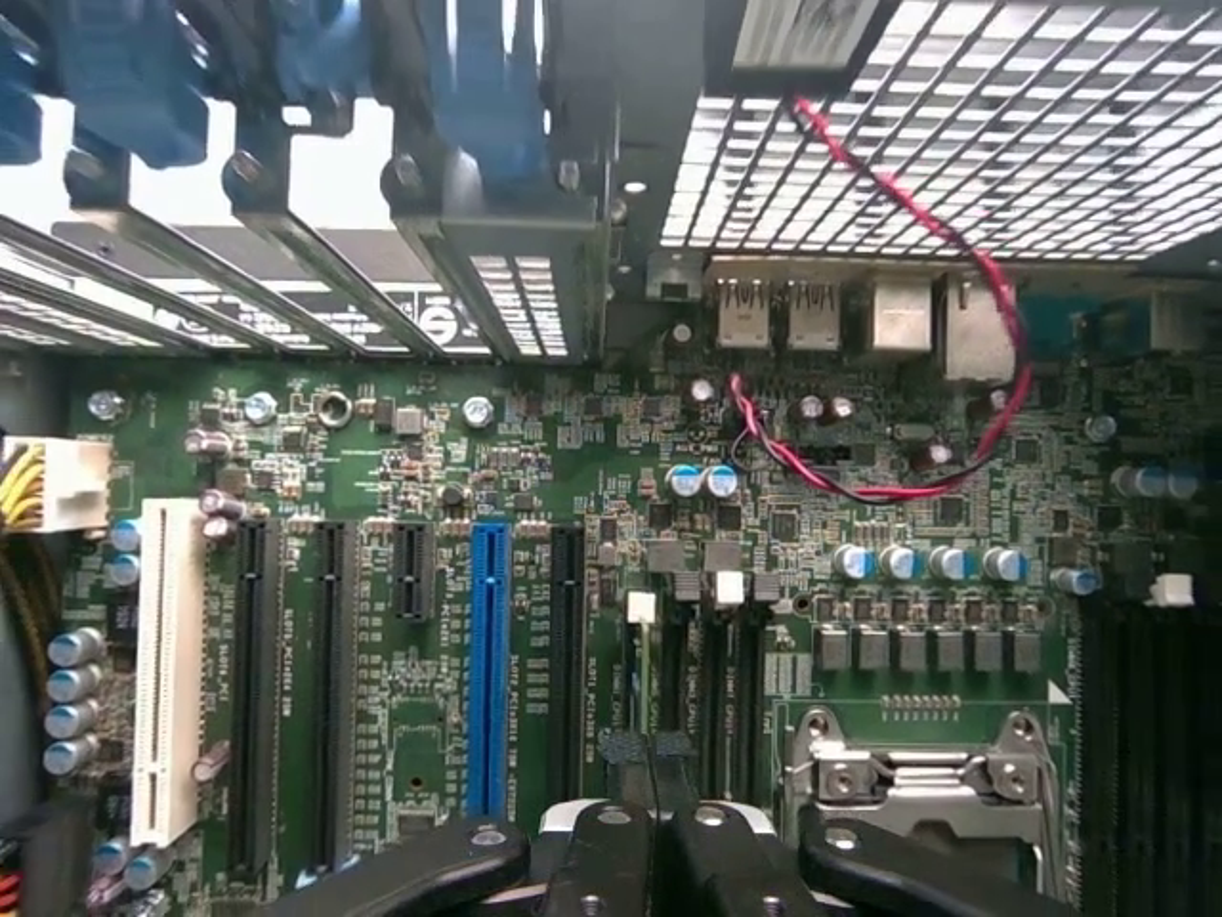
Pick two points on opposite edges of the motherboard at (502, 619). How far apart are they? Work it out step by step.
True span ≈ 27.2 cm
Edge pixels: (84, 628), (1076, 609)
Span in pixels = √((1076 − 84)² + (628 − 609)²) = 992 px
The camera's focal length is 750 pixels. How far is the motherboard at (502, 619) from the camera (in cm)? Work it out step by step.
Distance from the camera = focal length × true span ÷ span in pixels = 750 × 27.2 ÷ 992 = 20.6 cm
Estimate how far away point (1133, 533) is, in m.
0.208
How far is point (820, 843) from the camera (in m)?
0.088
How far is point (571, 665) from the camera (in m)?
0.199
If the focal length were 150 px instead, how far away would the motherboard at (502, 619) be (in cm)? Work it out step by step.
Distance from the camera = focal length × true span ÷ span in pixels = 150 × 27.2 ÷ 992 = 4.1 cm
